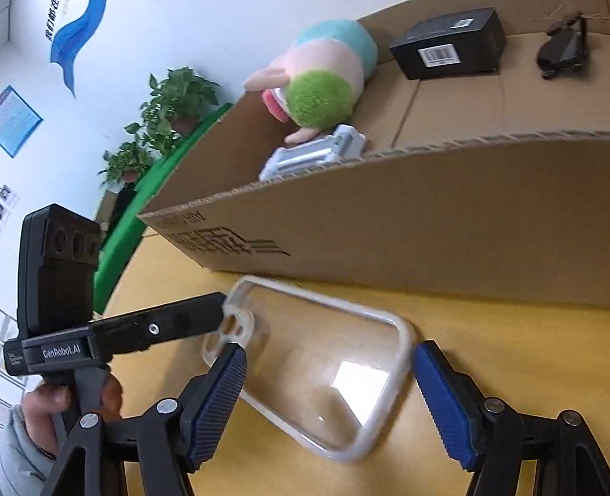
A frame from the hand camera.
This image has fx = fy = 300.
Q1. Point x=74, y=270 — depth?
A1. 17.8 centimeters

Q2. In three-dimensional space, how far apart are point x=488, y=96 and point x=448, y=495?
A2. 25.4 centimeters

Q3. Distance from point x=74, y=270 to point x=261, y=130?
A3. 24.3 centimeters

